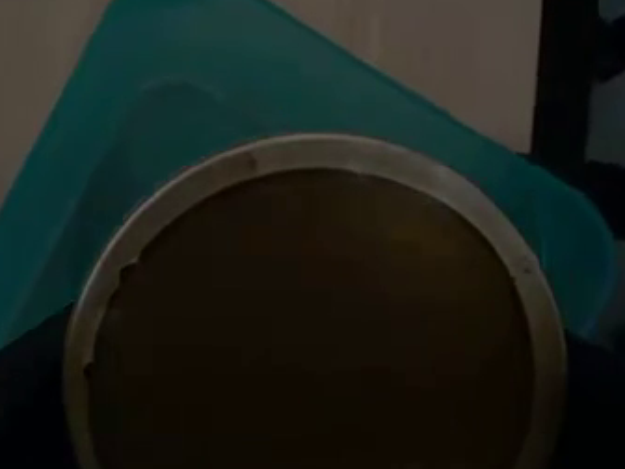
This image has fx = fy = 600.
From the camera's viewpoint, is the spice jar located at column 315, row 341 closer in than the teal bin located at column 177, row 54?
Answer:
yes
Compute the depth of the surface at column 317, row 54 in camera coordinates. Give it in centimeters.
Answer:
approx. 19.7 centimeters
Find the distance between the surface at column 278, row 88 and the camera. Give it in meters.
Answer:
approx. 0.192 meters
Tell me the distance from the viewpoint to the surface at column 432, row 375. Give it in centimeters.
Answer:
approx. 7.8 centimeters
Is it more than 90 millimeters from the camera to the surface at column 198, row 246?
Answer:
no
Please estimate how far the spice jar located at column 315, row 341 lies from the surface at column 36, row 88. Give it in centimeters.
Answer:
approx. 14.0 centimeters
